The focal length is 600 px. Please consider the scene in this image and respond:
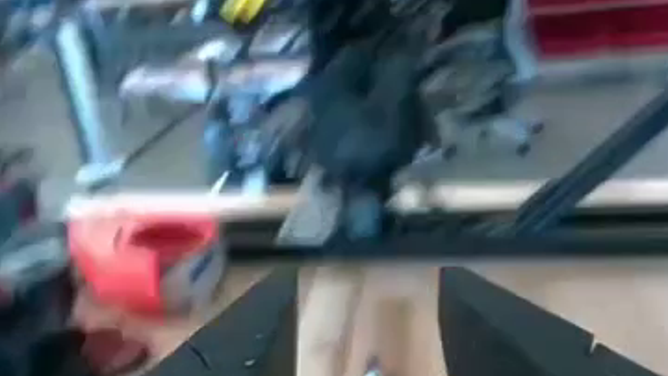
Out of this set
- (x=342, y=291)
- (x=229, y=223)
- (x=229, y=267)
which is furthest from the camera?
(x=229, y=223)

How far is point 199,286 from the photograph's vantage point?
0.51 meters

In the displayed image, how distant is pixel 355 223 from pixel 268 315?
1.569ft

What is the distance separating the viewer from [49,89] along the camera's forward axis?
4.21 m

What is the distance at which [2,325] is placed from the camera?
0.46 metres

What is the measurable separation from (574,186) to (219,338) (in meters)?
0.49

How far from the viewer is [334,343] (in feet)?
1.48

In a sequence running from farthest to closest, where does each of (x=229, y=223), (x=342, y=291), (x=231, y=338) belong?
1. (x=229, y=223)
2. (x=342, y=291)
3. (x=231, y=338)

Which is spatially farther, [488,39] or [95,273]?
[95,273]

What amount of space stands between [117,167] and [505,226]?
3.35 metres

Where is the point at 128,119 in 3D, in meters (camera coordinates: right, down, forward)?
(-1.404, -0.468, 4.059)

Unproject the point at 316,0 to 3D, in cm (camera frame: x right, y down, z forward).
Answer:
(-1.1, -11.2, 35.8)

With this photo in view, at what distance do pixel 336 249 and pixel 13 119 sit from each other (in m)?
4.20

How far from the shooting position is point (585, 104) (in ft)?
12.15

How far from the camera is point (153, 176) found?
10.879 ft

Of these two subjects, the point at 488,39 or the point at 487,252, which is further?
the point at 487,252

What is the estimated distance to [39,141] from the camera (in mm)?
3996

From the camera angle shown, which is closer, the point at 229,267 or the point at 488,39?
the point at 488,39

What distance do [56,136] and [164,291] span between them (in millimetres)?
3974

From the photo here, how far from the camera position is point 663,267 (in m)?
0.51

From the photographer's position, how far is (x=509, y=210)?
22.92 inches

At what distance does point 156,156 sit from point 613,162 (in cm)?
344.7

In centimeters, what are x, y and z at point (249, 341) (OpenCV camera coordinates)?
(-1.1, 1.9, 7.4)
